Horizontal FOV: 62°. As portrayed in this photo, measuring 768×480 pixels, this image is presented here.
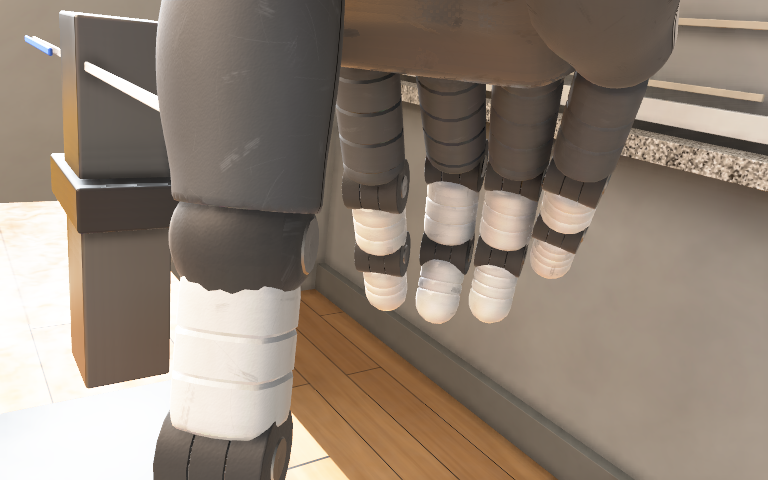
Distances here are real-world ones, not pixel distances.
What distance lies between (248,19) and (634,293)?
157.0 cm

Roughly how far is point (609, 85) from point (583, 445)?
1704mm

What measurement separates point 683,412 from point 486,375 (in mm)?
653

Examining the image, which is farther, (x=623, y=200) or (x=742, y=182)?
(x=623, y=200)

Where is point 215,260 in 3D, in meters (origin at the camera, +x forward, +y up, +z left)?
(0.128, -0.004, 0.034)

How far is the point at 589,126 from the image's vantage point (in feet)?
0.647

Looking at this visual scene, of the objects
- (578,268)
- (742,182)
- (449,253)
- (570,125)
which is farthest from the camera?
(578,268)

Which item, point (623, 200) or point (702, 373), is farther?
point (623, 200)

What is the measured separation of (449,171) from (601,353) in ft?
4.972

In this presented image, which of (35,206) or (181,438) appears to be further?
(35,206)

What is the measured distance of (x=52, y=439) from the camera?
19.30 inches

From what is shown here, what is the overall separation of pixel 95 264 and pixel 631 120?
298 mm

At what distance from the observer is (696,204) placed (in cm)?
140.6

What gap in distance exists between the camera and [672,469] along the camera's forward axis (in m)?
1.505

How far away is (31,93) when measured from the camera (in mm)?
2000

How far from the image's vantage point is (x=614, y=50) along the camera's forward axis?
149 millimetres

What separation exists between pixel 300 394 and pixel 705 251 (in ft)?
4.026

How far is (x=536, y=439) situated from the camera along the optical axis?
180.2 centimetres

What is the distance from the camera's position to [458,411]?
201.9 centimetres

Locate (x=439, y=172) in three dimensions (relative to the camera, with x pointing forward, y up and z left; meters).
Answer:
(0.268, 0.028, -0.023)

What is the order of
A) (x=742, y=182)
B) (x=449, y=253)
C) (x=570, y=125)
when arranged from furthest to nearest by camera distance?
(x=742, y=182), (x=449, y=253), (x=570, y=125)

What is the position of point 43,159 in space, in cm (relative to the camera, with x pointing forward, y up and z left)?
(207.7, 26.0, 110.0)

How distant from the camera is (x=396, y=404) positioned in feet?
6.616
